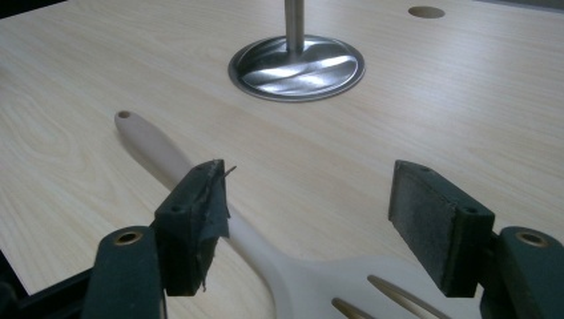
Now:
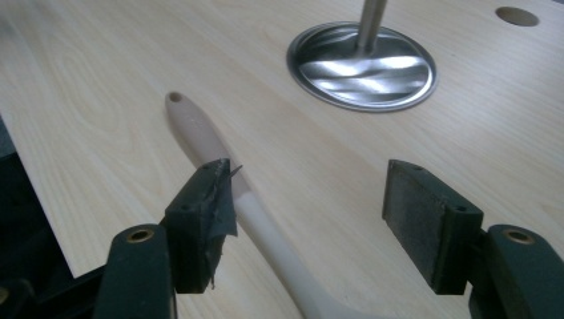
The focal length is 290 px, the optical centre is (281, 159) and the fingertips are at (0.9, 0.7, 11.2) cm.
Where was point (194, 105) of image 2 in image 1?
[143, 120]
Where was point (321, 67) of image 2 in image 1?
[261, 73]
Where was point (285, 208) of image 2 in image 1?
[249, 200]
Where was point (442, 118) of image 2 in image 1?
[377, 97]
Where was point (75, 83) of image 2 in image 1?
[24, 122]
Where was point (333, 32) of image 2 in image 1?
[268, 45]
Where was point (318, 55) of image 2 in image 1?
[257, 64]
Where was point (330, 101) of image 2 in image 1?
[271, 98]
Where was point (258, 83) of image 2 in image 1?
[204, 95]
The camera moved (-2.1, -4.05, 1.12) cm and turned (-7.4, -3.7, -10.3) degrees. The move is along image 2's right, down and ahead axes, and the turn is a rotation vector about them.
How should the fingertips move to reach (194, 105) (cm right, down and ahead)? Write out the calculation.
Match in image 1: (143, 120)
Lens distortion: small
With the camera's turn undone = (143, 120) rotated by (7.4, 3.7, 10.3) degrees = (174, 60)
Disparity in y = 60 - 105 = -45 px
Pixels from centre = 60 - 159 = -99 px
Depth = (focal length * move down - pixels from centre * move ahead) / disparity = (290 * (-4.05) - (-99) * 1.12) / (-45) = (-1174.5 - (-110.88)) / (-45) = -1063.62 / (-45) = 23.6 cm
Right of the camera = (x - centre x) * depth / focal length = (194 - 281) * 23.6 / 290 = -7.1 cm
Down from the camera = (y - centre y) * depth / focal length = (105 - 159) * 23.6 / 290 = -4.4 cm
Offset = (right, down, depth) - fingertips = (-7.1, -4.4, 23.6) - (0.9, 0.7, 11.2) = (-8.0, -5.1, 12.4) cm
Would closing now pinch that exact spot? no
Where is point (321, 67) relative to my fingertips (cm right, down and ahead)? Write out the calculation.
Match in image 1: (261, 73)
Lens distortion: small
With the camera's turn undone = (261, 73) rotated by (7.4, 3.7, 10.3) degrees = (299, 30)
Disparity in y = 30 - 67 = -37 px
Pixels from centre = 30 - 159 = -129 px
Depth = (focal length * move down - pixels from centre * move ahead) / disparity = (290 * (-4.05) - (-129) * 1.12) / (-37) = (-1174.5 - (-144.48)) / (-37) = -1030.02 / (-37) = 27.8 cm
Right of the camera = (x - centre x) * depth / focal length = (321 - 281) * 27.8 / 290 = 3.8 cm
Down from the camera = (y - centre y) * depth / focal length = (67 - 159) * 27.8 / 290 = -8.8 cm
Offset = (right, down, depth) - fingertips = (3.8, -8.8, 27.8) - (0.9, 0.7, 11.2) = (2.9, -9.5, 16.6) cm
Would closing now pinch that exact spot? no
